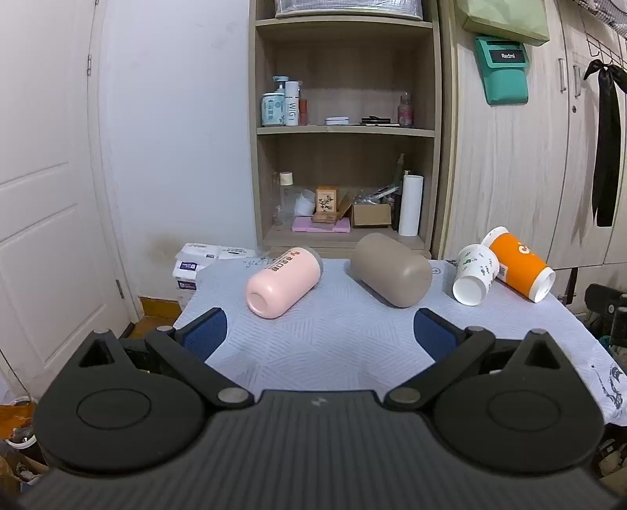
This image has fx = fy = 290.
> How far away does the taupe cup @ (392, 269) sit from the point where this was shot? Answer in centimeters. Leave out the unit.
36.2
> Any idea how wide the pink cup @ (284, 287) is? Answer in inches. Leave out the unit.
2.3
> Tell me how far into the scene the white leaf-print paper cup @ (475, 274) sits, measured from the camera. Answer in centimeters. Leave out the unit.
35.6
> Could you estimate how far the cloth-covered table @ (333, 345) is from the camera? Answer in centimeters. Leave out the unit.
31.2
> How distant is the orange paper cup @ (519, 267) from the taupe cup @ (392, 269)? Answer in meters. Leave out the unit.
0.224
